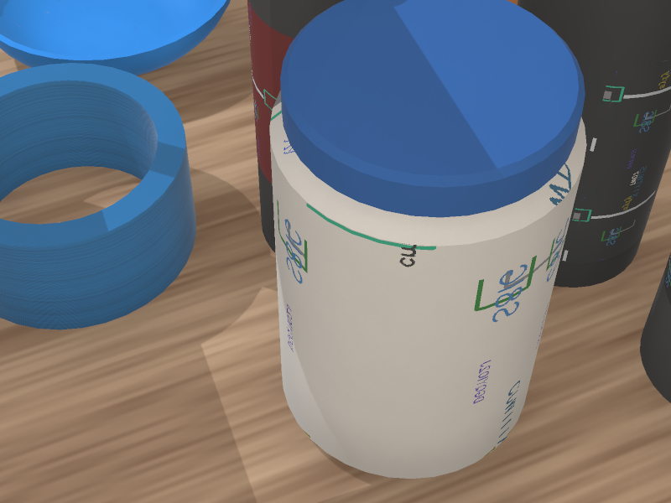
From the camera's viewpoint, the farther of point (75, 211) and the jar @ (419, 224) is point (75, 211).
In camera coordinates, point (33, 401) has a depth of 405 millimeters.
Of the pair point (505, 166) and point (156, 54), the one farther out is point (156, 54).
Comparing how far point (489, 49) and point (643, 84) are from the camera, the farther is point (643, 84).
